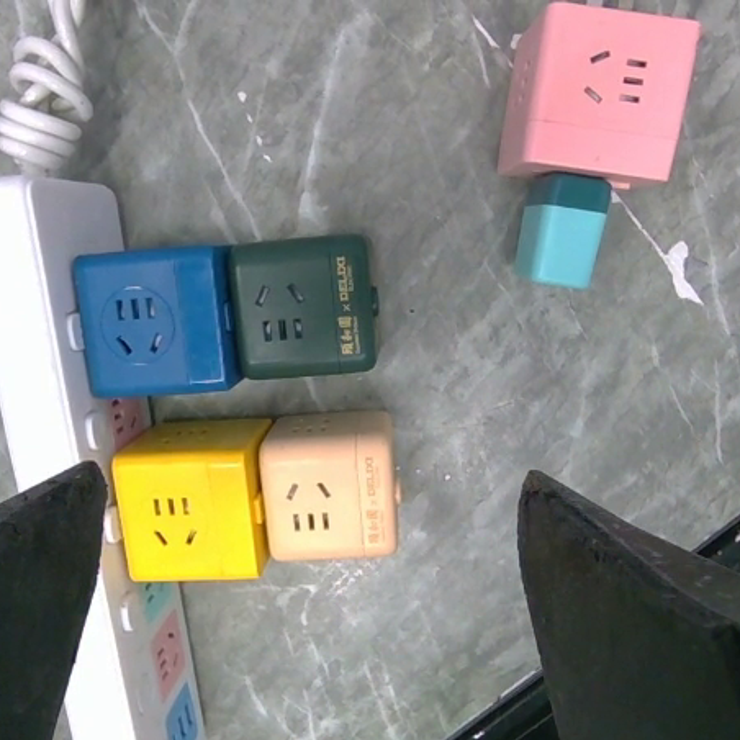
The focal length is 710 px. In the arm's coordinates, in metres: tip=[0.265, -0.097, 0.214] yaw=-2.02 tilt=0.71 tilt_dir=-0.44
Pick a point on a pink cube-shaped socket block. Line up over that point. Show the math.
Pink cube-shaped socket block: pixel (604, 58)
Spot straight below the gripper: (332, 377)
Error right in the picture ≈ 0.103 m
Error up in the picture ≈ 0.124 m
Picture right, in the arm's axes = (cos(yaw), sin(yaw)) = (cos(-2.02), sin(-2.02)) = (-0.434, -0.901)
Picture up, in the arm's axes = (-sin(yaw), cos(yaw)) = (0.901, -0.434)
Move = error right * picture right + error up * picture up = 0.103 * (-0.434, -0.901) + 0.124 * (0.901, -0.434) = (0.067, -0.147) m
New position = tip + move = (0.265, -0.097) + (0.067, -0.147) = (0.332, -0.244) m
Length of the move = sqrt(0.067^2 + (-0.147)^2) = 0.162 m
Already lined up (within 0.02 m)? 0.162 >= 0.02, so no
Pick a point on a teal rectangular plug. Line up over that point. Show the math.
Teal rectangular plug: pixel (570, 197)
Spot straight below the gripper: (332, 377)
Error right in the picture ≈ 0.096 m
Error up in the picture ≈ 0.074 m
Picture right, in the arm's axes = (cos(yaw), sin(yaw)) = (cos(-2.02), sin(-2.02)) = (-0.434, -0.901)
Picture up, in the arm's axes = (-sin(yaw), cos(yaw)) = (0.901, -0.434)
Move = error right * picture right + error up * picture up = 0.096 * (-0.434, -0.901) + 0.074 * (0.901, -0.434) = (0.025, -0.119) m
New position = tip + move = (0.265, -0.097) + (0.025, -0.119) = (0.290, -0.216) m
Length of the move = sqrt(0.025^2 + (-0.119)^2) = 0.122 m
Already lined up (within 0.02 m)? 0.122 >= 0.02, so no
